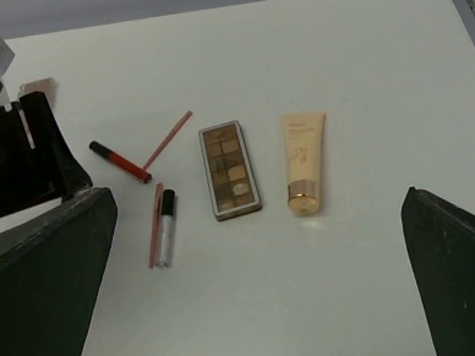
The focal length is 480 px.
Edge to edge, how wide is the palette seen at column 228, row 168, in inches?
about 2.0 in
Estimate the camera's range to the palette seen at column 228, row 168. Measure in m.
about 0.552 m
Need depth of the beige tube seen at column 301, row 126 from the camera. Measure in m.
about 0.565 m
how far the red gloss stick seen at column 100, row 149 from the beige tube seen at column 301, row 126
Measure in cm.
about 25.0 cm
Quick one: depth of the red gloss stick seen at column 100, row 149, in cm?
about 59.9 cm
